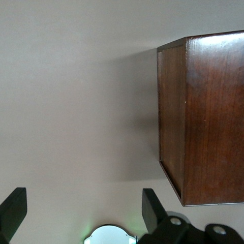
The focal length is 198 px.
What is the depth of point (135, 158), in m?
0.632
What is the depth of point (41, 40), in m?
0.551
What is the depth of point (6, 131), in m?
0.633
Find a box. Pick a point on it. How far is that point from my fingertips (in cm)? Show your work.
Where the fingertips would meet: pixel (84, 198), depth ≈ 16.4 cm
Box: pixel (212, 117), depth ≈ 36.9 cm
Ahead = object depth - fingertip depth = 36.9 - 16.4 = 20.5 cm
Right of the fingertips ≈ 22.9 cm
Down from the fingertips ≈ -7.6 cm
Total distance = √(ahead² + right² + down²) = √(20.5² + 22.9² + (-7.6)²) = 31.7 cm
